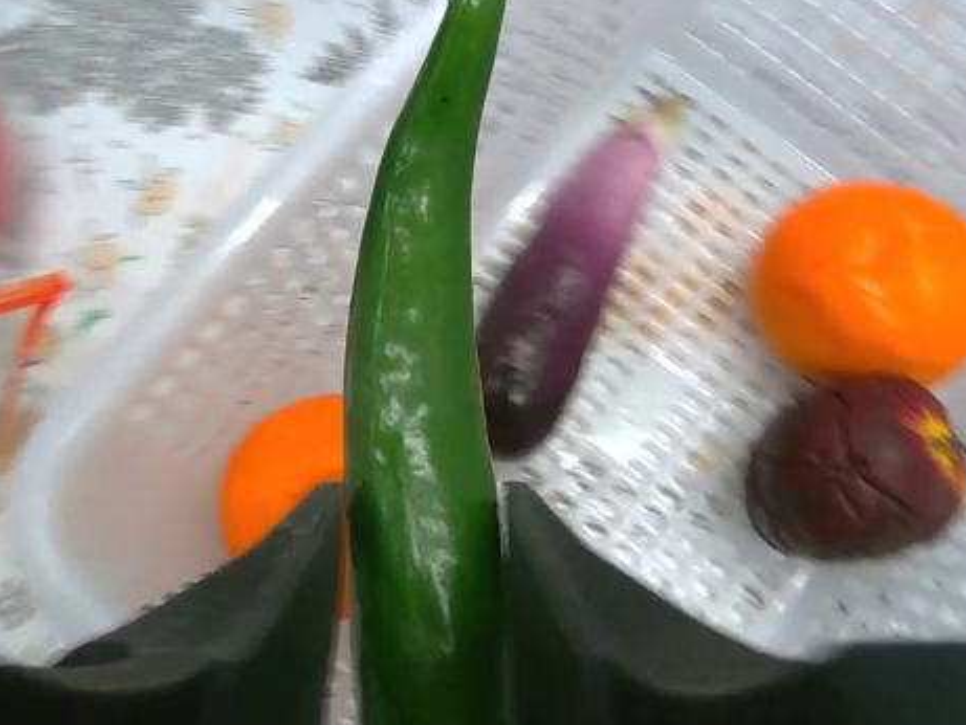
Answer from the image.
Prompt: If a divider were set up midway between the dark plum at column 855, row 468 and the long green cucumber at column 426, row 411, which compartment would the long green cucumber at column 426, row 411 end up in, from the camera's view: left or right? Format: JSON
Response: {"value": "left"}

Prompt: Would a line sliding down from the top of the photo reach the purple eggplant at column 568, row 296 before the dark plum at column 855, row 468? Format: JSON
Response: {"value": "yes"}

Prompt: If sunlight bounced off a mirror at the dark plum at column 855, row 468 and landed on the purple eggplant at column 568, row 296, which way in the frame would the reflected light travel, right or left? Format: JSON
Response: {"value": "left"}

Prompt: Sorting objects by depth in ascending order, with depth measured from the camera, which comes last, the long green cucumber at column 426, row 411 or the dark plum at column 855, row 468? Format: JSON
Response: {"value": "the dark plum"}

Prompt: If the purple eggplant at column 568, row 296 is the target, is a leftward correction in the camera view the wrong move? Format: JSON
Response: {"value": "yes"}

